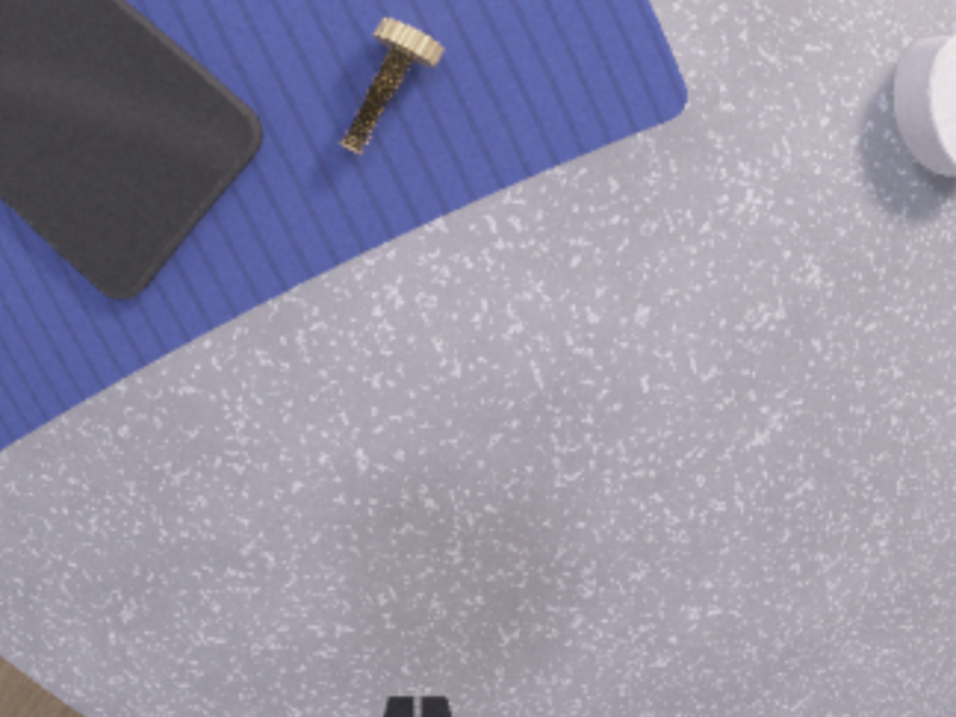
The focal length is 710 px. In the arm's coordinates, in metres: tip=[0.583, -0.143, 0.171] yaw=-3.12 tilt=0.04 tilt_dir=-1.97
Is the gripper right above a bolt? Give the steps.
Bolt: at (390, 75)
Going straight down, the gripper lands at: (413, 460)
Gap right in the picture ≈ -0.007 m
Gap up in the picture ≈ 0.117 m
Picture right, in the arm's axes = (cos(yaw), sin(yaw)) = (cos(-3.12), sin(-3.12)) = (-1.000, -0.022)
Picture up, in the arm's axes = (-sin(yaw), cos(yaw)) = (0.022, -1.000)
Move = gap right × picture right + gap up × picture up = -0.007 × (-1.000, -0.022) + 0.117 × (0.022, -1.000) = (0.010, -0.117) m
New position = tip + move = (0.583, -0.143) + (0.010, -0.117) = (0.593, -0.260) m
Length of the move = √(0.010² + (-0.117)²) = 0.117 m
Lined up (within 0.02 m)? 0.117 ≥ 0.02, so no
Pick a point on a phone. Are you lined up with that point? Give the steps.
Phone: at (57, 92)
Going straight down, the gripper lands at: (413, 460)
Gap right in the picture ≈ -0.107 m
Gap up in the picture ≈ 0.120 m
Picture right, in the arm's axes = (cos(yaw), sin(yaw)) = (cos(-3.12), sin(-3.12)) = (-1.000, -0.022)
Picture up, in the arm's axes = (-sin(yaw), cos(yaw)) = (0.022, -1.000)
Move = gap right × picture right + gap up × picture up = -0.107 × (-1.000, -0.022) + 0.120 × (0.022, -1.000) = (0.110, -0.118) m
New position = tip + move = (0.583, -0.143) + (0.110, -0.118) = (0.693, -0.261) m
Length of the move = √(0.110² + (-0.118)²) = 0.161 m
Lined up (within 0.02 m)? 0.161 ≥ 0.02, so no
